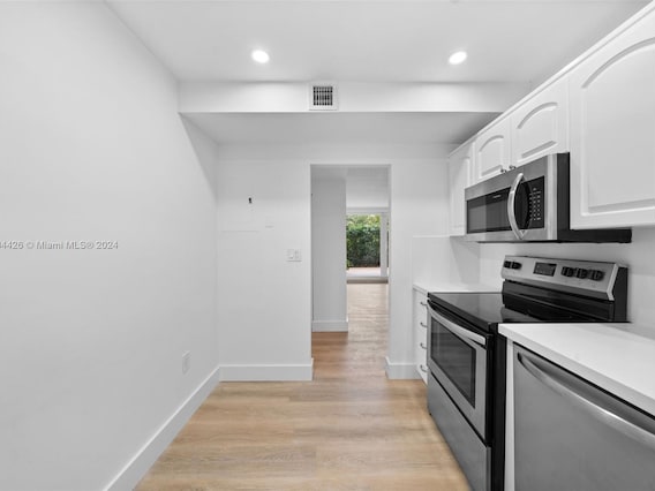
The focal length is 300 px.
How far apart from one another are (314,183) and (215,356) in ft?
8.37

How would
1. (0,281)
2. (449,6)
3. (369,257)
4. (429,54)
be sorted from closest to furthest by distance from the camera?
(0,281) < (449,6) < (429,54) < (369,257)

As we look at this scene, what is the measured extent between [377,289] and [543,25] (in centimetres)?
684

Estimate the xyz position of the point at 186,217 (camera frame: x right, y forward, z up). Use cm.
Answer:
(-101, 221, 20)

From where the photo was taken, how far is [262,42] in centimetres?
172

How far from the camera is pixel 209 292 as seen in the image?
2.62 meters

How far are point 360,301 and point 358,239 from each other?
16.9ft

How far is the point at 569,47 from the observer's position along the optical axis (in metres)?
1.69

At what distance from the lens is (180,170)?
2.12 meters

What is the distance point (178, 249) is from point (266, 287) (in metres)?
0.91

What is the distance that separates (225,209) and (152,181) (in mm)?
992

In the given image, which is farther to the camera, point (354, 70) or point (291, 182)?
point (291, 182)

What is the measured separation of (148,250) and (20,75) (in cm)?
92

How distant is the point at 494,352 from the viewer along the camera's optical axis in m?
1.33

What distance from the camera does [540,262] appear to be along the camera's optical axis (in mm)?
1769

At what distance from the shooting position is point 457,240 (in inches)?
105

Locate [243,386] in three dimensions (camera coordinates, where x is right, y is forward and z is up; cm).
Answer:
(-73, 268, -124)

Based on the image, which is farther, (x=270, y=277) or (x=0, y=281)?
(x=270, y=277)

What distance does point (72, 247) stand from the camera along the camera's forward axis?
127 centimetres

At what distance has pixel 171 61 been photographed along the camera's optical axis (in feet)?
6.33

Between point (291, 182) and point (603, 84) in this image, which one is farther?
point (291, 182)

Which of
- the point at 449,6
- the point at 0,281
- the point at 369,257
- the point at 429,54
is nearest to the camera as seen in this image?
the point at 0,281

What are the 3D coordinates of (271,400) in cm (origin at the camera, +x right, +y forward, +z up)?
(-44, 243, -124)
